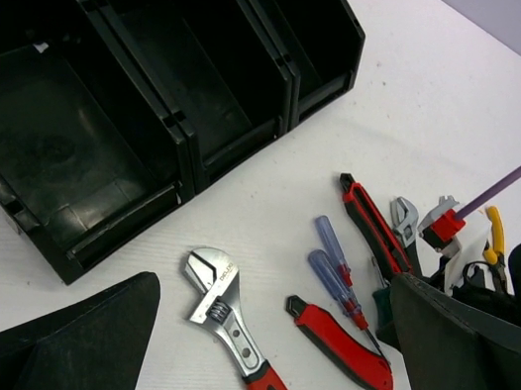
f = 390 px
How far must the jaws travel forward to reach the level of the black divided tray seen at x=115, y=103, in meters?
0.187 m

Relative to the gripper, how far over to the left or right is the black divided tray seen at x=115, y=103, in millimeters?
Left by 129 mm

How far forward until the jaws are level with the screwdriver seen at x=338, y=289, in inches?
5.4 in

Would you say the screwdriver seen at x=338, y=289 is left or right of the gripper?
Right

